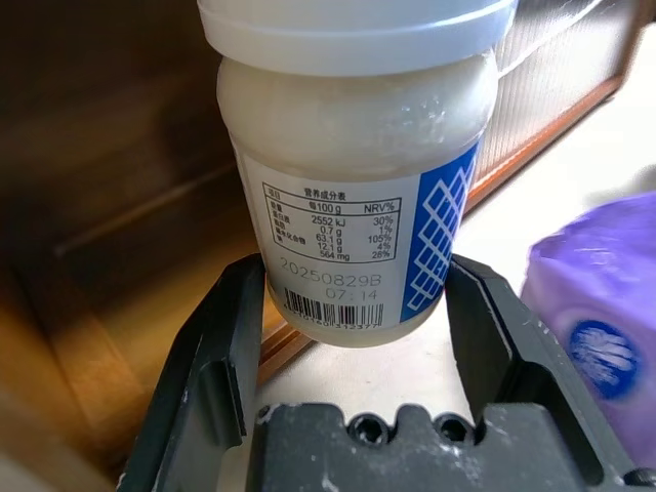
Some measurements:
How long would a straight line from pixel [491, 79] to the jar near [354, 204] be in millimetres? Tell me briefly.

The jar near [354, 204] lies at a distance from pixel [491, 79] of about 33 millimetres.

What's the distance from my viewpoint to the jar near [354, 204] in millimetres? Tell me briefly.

The jar near [354, 204] is at a depth of 72 millimetres.

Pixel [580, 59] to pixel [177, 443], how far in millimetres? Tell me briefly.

Taking depth into account, pixel [580, 59] and pixel [177, 443] are 348 millimetres apart.

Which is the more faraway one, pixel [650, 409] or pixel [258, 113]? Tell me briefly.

In this photo, of pixel [650, 409] and pixel [258, 113], the more distant one is pixel [650, 409].

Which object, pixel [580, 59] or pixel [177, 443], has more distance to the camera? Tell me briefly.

Of the pair pixel [580, 59] and pixel [177, 443], the one farther out is pixel [580, 59].

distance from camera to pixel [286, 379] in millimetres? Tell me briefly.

From where the picture was taken, pixel [286, 379] is about 160 millimetres away.

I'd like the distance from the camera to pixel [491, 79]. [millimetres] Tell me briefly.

The z-distance from the camera to pixel [491, 79] is 71 millimetres.

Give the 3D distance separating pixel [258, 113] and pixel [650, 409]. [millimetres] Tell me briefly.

The straight-line distance between pixel [258, 113] and pixel [650, 409] is 119 millimetres.

